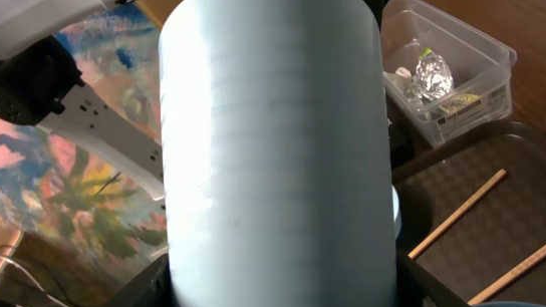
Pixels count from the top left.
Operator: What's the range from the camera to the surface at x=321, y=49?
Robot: 2.9 inches
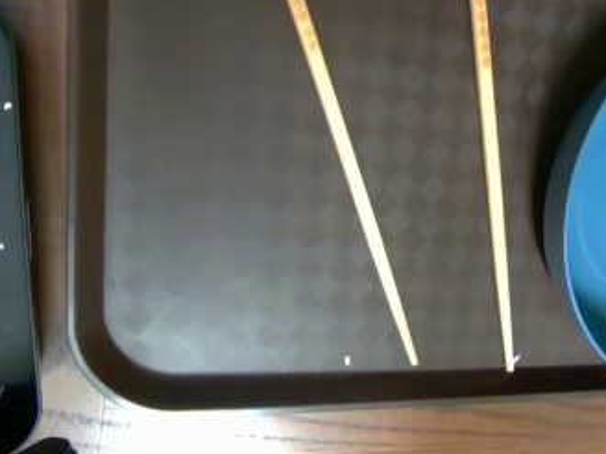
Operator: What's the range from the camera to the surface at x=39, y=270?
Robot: 10.8 inches
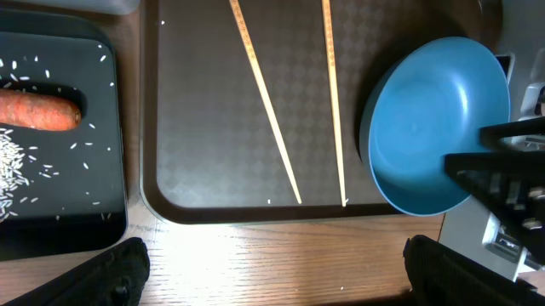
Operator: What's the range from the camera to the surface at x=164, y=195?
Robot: 10.9 inches
